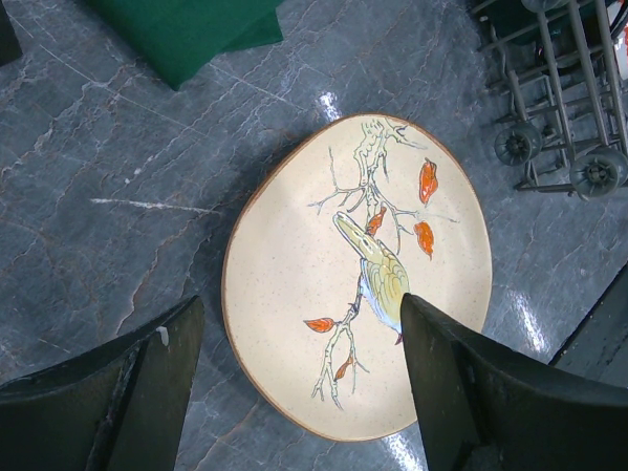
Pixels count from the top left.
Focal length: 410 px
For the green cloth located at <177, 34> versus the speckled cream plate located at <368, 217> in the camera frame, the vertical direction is up.
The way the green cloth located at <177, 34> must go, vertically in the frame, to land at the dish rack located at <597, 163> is down.
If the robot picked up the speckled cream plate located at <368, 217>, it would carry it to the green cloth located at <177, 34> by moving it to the left in the frame.
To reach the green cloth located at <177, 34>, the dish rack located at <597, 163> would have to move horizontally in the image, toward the left.
